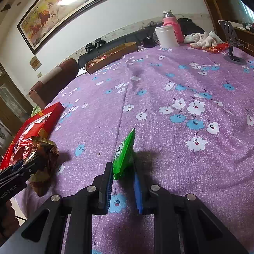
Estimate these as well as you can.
point-to-point distance the surface at <85, 76>–the green packet at <124, 154>	61.2 centimeters
distance camera to the green packet at <124, 154>	10.6 centimeters
the surface at <205, 116> distance from viewpoint	13.0 centimeters
farthest of the surface at <85, 76> and the surface at <111, 228>	the surface at <85, 76>
the surface at <131, 97> depth estimate	23.5 centimeters
depth order the surface at <140, 233> vs the surface at <87, 102> - farther	the surface at <87, 102>
the surface at <143, 120>–the surface at <111, 228> distance	14.5 centimeters
the surface at <143, 120> depth (from camera)	17.6 centimeters
